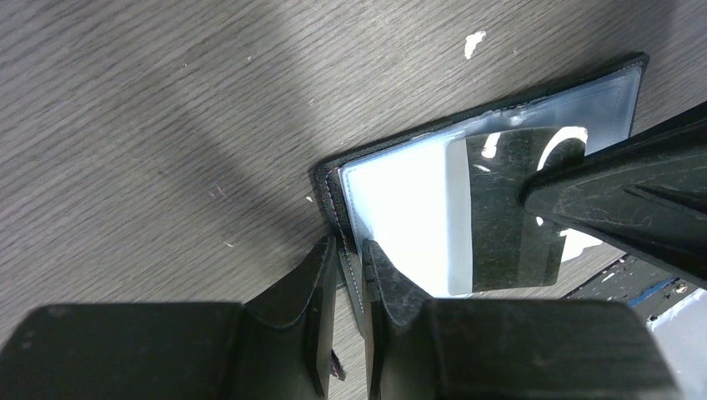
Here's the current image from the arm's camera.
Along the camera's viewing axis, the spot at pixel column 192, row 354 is 3.1 cm out.
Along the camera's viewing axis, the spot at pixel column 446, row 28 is 12.5 cm out.
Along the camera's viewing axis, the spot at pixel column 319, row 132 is 12.7 cm out.
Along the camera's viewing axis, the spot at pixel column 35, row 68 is 9.3 cm out.
